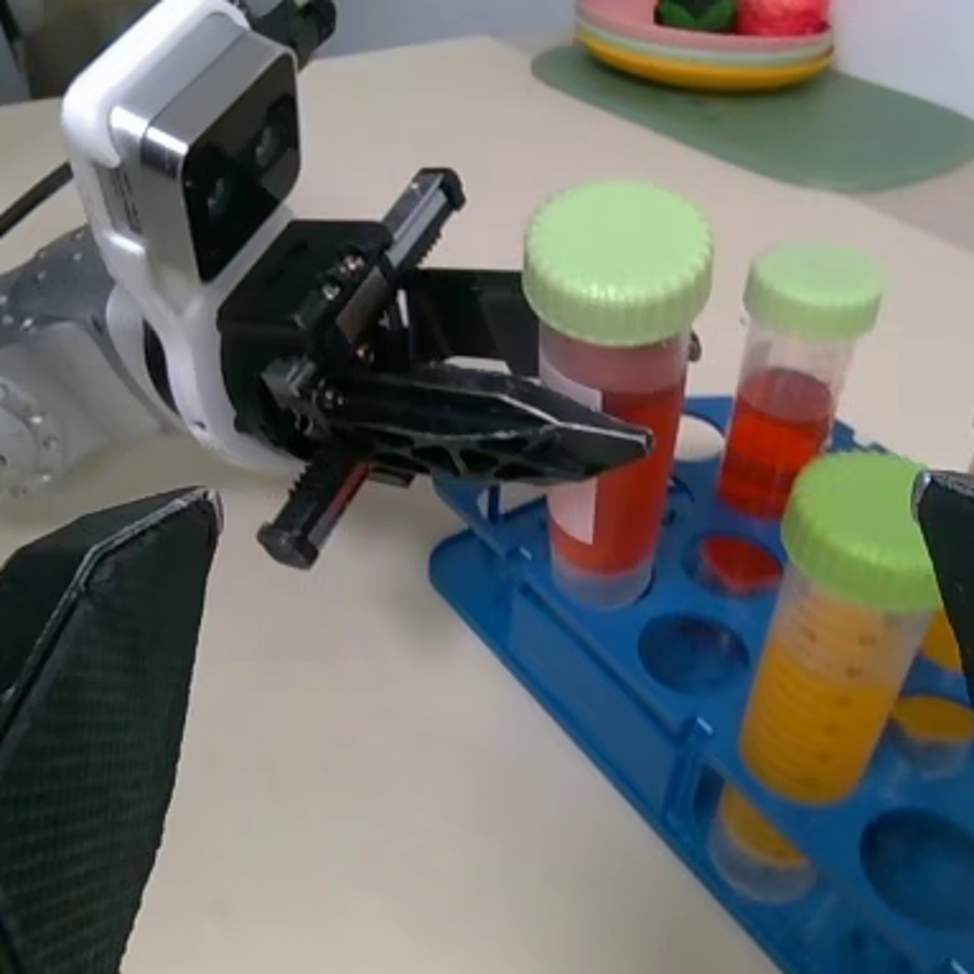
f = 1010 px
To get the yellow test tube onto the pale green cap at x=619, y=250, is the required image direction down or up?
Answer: up
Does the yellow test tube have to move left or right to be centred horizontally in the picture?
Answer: left
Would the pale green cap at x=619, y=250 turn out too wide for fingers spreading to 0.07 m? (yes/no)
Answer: no
